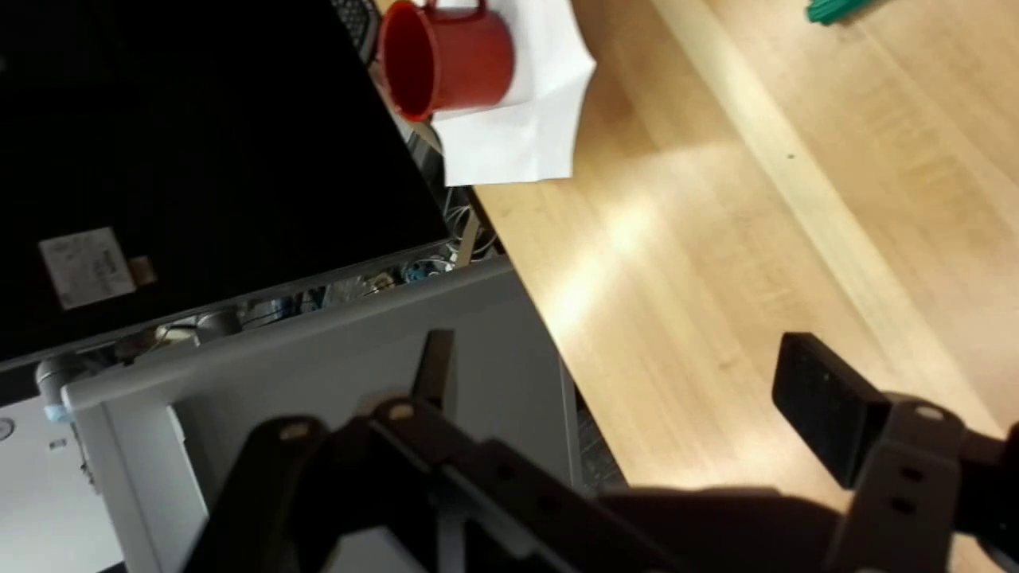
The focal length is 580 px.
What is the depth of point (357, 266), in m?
0.903
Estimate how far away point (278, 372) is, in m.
1.242
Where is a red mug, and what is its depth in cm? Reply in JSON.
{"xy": [443, 44], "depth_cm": 43.1}
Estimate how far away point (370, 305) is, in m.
1.349
